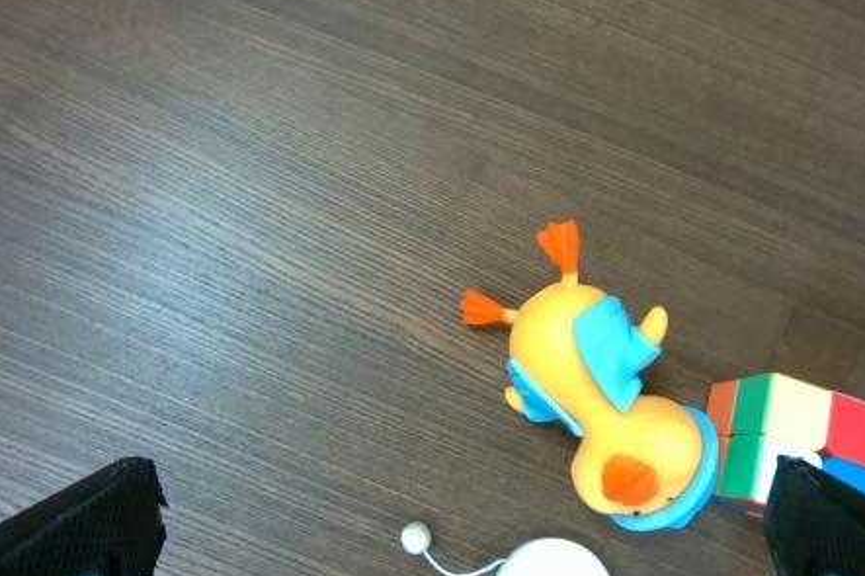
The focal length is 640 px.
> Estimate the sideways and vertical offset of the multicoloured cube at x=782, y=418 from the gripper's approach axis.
Right 11.9 centimeters, then down 8.5 centimeters.
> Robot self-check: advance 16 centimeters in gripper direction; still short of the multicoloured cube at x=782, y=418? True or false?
False.
